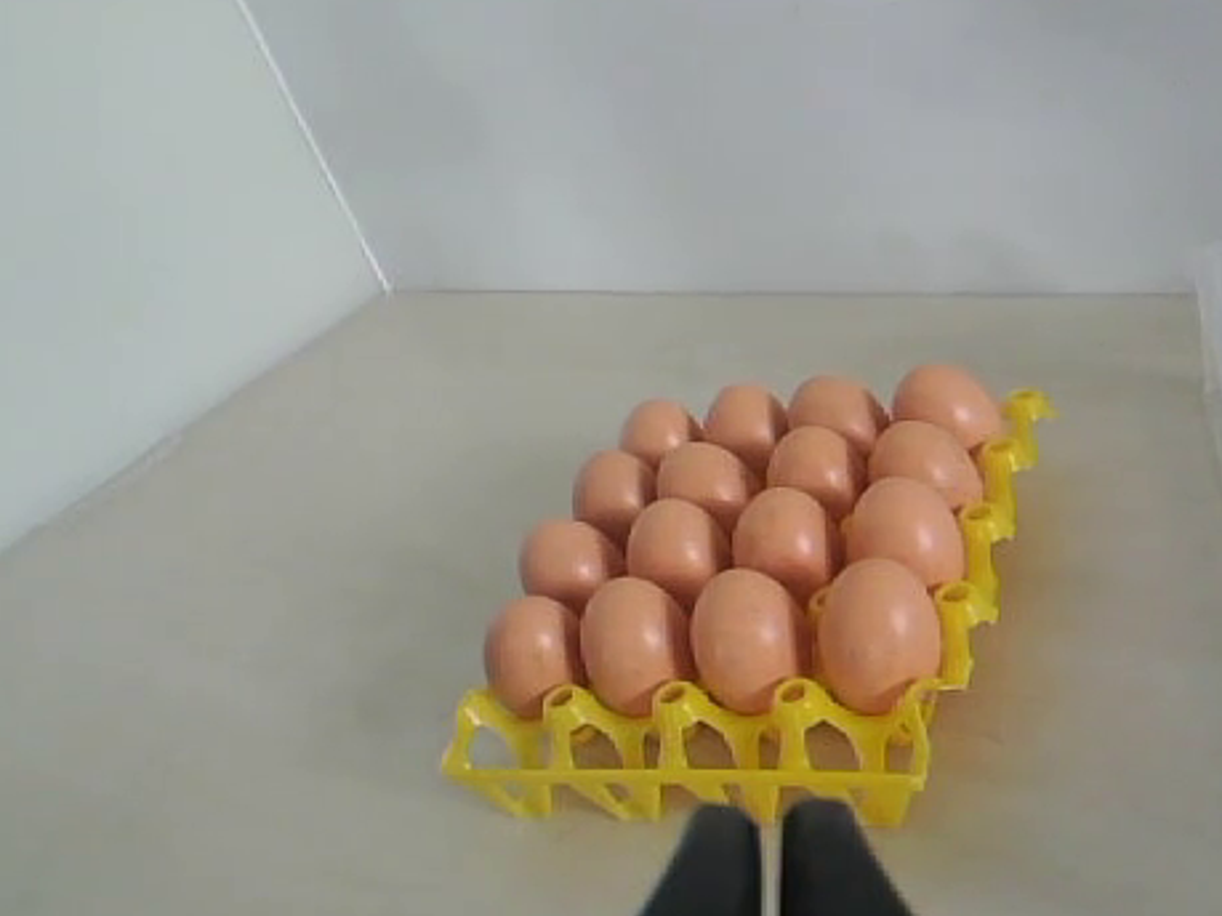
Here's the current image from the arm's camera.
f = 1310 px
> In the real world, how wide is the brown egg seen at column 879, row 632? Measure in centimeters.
It measures about 4.3 cm.
